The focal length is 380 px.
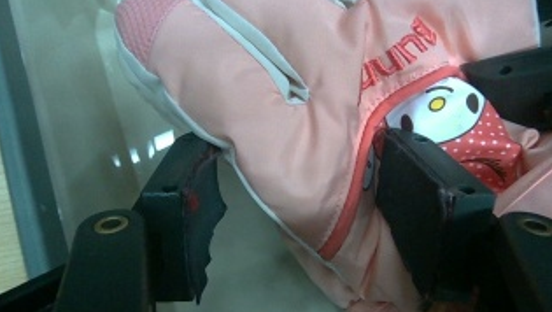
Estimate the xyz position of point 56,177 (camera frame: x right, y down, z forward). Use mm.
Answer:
(-56, 6, 95)

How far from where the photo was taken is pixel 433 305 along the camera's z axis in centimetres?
7.9

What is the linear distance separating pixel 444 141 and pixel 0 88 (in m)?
0.11

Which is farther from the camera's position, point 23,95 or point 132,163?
point 132,163

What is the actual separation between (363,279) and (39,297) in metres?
0.07

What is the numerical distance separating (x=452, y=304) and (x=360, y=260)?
0.02 metres

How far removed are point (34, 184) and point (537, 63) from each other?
0.12 metres

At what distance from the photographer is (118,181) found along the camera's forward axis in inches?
6.18

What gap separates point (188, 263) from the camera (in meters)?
0.07

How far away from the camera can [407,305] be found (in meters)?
0.09

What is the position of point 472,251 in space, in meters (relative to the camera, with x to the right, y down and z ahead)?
(0.035, 0.017, 0.069)

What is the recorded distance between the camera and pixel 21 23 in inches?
4.11

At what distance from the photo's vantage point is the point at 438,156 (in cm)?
7.8

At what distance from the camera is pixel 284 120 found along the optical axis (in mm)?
92

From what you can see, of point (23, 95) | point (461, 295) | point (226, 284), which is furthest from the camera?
point (226, 284)

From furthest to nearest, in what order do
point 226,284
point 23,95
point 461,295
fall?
point 226,284 > point 23,95 > point 461,295

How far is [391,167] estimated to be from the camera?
86 mm

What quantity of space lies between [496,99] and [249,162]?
67mm

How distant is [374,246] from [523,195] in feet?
0.11

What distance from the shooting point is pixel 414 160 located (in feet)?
0.25

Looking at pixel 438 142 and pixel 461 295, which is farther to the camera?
pixel 438 142

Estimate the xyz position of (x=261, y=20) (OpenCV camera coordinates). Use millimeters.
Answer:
(-3, -30, 85)

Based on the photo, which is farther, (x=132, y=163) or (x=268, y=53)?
(x=132, y=163)
